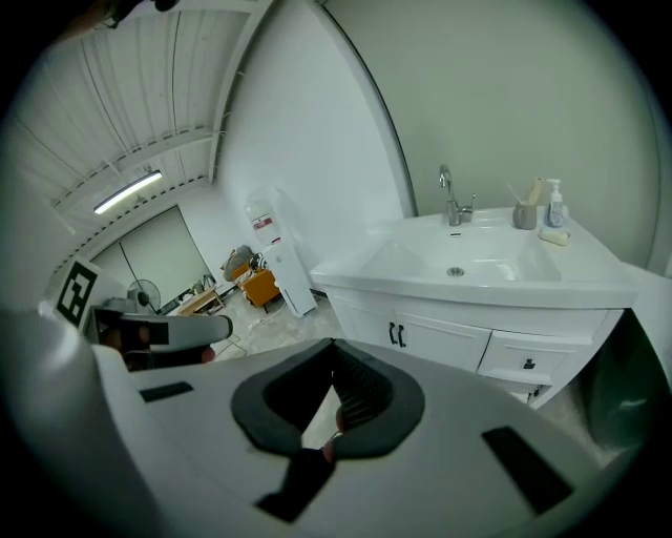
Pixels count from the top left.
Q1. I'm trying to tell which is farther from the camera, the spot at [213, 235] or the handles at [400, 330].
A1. the spot at [213, 235]

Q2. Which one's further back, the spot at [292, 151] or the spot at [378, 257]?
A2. the spot at [292, 151]

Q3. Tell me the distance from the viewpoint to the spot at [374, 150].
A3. about 0.691 metres

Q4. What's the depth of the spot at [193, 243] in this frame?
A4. about 2.978 metres

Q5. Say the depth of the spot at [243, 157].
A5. about 1.579 metres

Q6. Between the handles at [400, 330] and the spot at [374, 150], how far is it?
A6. about 0.833 metres

